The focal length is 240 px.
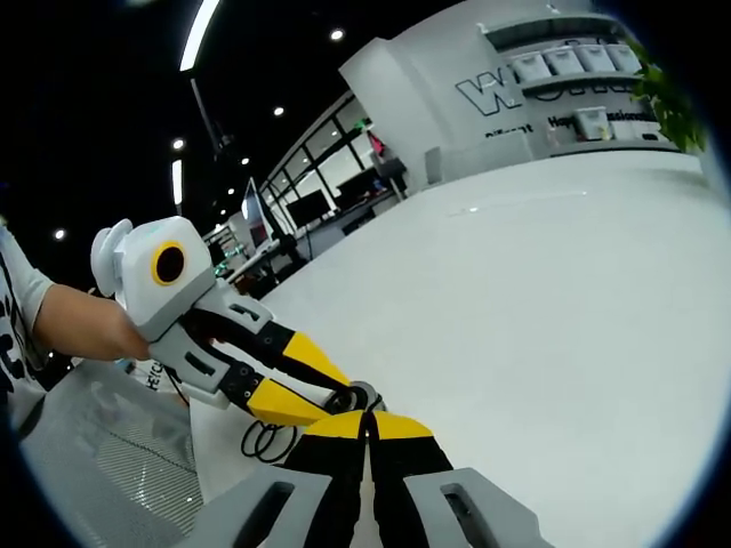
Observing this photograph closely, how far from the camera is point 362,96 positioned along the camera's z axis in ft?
6.213

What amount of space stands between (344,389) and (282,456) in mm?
75

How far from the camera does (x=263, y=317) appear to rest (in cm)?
15.1

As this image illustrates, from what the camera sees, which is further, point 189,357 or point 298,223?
point 298,223

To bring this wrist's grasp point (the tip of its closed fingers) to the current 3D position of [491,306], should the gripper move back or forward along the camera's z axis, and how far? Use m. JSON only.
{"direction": "forward", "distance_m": 0.056}

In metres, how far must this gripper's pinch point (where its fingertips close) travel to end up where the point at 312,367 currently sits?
0.044

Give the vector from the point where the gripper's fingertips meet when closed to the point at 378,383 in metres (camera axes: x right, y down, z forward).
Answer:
(0.004, 0.006, 0.046)

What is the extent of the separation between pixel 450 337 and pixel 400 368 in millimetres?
45

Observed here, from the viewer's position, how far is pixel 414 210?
728mm

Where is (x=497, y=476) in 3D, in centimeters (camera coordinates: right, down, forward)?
(5.9, 8.4, 7.4)

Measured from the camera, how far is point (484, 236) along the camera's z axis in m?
0.305

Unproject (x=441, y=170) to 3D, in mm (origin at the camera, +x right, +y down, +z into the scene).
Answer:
(629, -1034, 1807)

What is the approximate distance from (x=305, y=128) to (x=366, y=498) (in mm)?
3962

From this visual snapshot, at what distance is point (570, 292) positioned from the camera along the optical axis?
0.140 m

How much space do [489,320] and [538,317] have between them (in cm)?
4.0

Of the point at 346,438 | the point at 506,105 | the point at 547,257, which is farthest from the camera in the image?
the point at 506,105

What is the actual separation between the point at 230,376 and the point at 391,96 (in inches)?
98.00

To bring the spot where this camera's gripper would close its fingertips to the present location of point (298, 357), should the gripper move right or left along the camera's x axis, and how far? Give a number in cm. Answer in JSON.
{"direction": "left", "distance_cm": 4.7}

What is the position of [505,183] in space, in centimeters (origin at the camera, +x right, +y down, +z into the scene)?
(37.8, -29.9, 53.7)

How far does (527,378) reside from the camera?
0.111 meters

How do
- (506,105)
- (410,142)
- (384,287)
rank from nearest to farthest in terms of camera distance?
(384,287)
(506,105)
(410,142)

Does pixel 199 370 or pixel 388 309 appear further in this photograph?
pixel 388 309

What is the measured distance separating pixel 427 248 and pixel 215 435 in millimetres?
385

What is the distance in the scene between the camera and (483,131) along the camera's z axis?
58.88 inches

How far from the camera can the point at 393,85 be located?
5.308ft

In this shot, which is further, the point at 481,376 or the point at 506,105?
the point at 506,105

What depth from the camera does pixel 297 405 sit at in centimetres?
12.3
